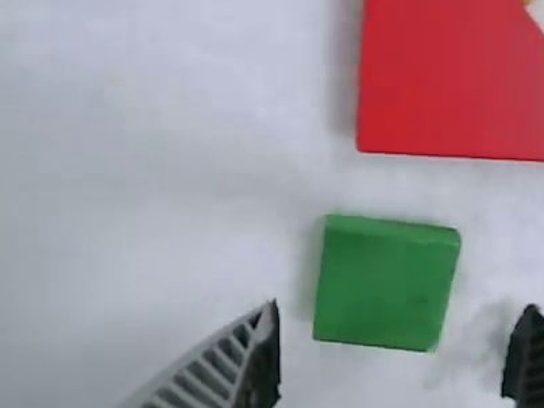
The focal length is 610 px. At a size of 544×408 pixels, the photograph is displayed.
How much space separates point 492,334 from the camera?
6.68 inches

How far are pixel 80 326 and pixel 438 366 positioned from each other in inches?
4.03

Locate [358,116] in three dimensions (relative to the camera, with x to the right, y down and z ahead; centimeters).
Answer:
(1.9, -2.0, 13.7)

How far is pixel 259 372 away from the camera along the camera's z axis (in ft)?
0.380

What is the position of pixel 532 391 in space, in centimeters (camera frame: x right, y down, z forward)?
(4.4, 3.2, 10.2)

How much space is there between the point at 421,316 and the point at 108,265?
84mm

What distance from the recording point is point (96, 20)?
0.138 m

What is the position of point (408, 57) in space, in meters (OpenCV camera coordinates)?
(0.029, -0.031, 0.130)

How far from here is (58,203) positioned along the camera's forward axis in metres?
0.158

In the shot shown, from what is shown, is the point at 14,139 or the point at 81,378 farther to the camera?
the point at 81,378

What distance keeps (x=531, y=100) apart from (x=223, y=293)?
0.091 metres

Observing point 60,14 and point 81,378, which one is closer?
point 60,14

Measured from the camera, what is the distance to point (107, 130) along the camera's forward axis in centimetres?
14.9

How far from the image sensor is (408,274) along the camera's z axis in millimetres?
153

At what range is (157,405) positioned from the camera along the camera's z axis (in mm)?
99

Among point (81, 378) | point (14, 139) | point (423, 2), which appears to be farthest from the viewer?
point (81, 378)

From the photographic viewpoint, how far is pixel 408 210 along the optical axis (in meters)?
0.154

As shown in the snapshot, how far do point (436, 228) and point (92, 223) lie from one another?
88 millimetres

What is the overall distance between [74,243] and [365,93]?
0.085m

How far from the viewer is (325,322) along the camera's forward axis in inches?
6.35

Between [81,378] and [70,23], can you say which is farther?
[81,378]

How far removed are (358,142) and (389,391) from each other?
0.082m

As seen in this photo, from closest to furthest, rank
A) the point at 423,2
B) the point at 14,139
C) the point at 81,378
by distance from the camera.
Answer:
the point at 423,2 < the point at 14,139 < the point at 81,378
